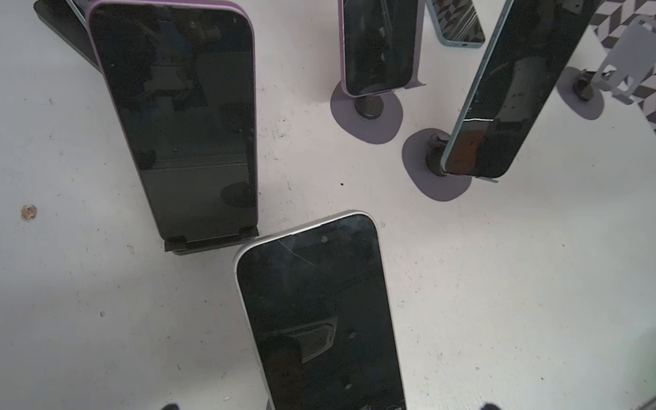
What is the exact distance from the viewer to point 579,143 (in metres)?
0.46

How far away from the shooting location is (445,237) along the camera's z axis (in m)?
0.34

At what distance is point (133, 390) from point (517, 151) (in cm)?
37.2

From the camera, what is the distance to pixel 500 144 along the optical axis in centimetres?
30.3

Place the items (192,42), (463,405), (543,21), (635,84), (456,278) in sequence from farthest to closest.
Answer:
1. (635,84)
2. (456,278)
3. (463,405)
4. (543,21)
5. (192,42)

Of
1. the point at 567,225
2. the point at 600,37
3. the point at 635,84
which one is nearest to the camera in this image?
the point at 567,225

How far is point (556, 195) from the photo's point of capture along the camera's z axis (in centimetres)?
40.8

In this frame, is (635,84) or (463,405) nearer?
(463,405)

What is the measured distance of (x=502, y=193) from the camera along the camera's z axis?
1.263ft

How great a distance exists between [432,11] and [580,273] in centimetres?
36.8

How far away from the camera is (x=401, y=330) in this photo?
28.5 centimetres

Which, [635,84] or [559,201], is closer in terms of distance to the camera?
[559,201]

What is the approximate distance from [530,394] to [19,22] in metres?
0.57

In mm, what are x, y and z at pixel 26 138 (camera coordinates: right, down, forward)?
(-247, -49, 266)

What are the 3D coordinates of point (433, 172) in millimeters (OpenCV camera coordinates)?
(120, -32, 366)

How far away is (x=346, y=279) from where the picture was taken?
157 mm

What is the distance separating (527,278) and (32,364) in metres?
0.44

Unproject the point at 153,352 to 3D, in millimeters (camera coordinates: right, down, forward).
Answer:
(-130, 105, 227)

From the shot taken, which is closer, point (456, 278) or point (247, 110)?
point (247, 110)

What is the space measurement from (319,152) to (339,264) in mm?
201

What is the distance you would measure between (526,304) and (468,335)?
8.3 cm

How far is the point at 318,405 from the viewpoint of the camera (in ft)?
0.51

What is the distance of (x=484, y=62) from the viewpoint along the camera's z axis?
0.26 meters
